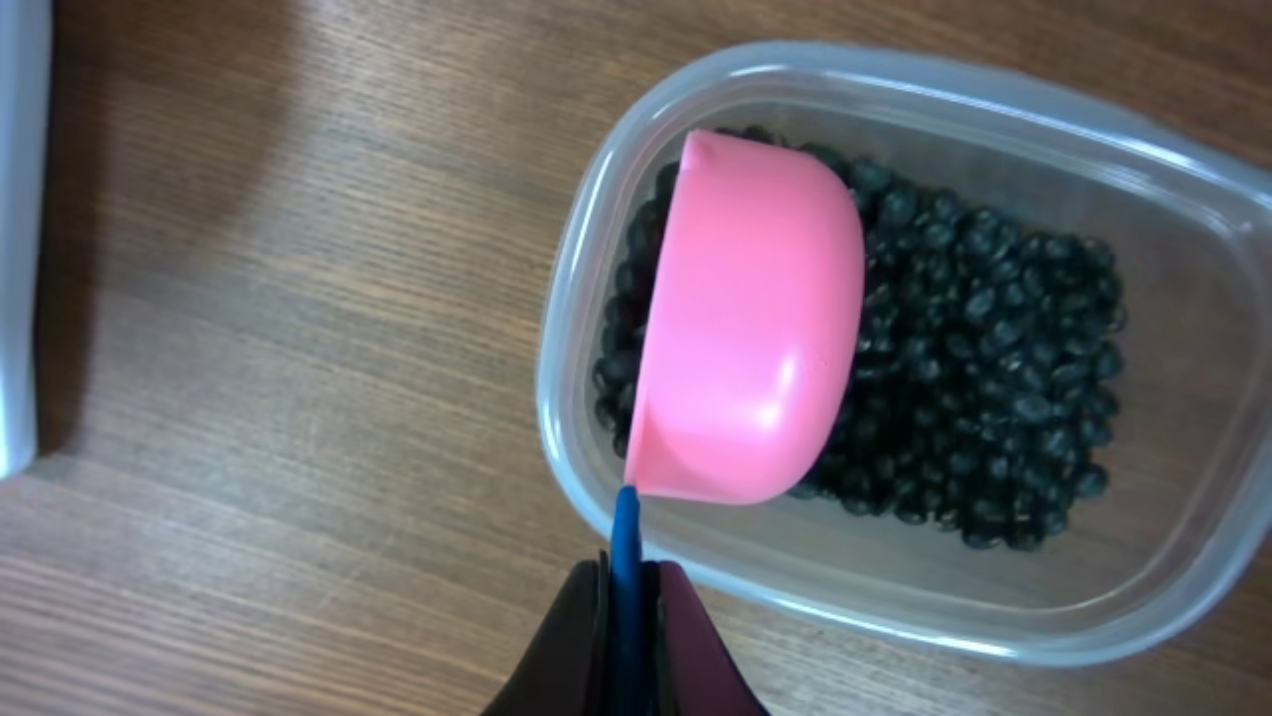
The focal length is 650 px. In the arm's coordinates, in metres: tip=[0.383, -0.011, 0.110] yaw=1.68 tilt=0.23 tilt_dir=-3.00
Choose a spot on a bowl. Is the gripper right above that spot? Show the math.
Bowl: pixel (1167, 537)
Where the gripper would land: (632, 454)
Error right in the image ≈ 0.182 m
Error up in the image ≈ -0.049 m
Image right, in the arm's axes = (cos(yaw), sin(yaw)) = (cos(1.68), sin(1.68)) = (-0.109, 0.994)
Image up, in the arm's axes = (-sin(yaw), cos(yaw)) = (-0.994, -0.109)
Move = error right × image right + error up × image up = 0.182 × (-0.109, 0.994) + (-0.049) × (-0.994, -0.109) = (0.029, 0.186) m
Goal = tip + move = (0.383, -0.011) + (0.029, 0.186) = (0.412, 0.175) m
Distance to move = √(0.029² + 0.186²) = 0.188 m
Lined up (within 0.02 m)? 0.188 ≥ 0.02, so no
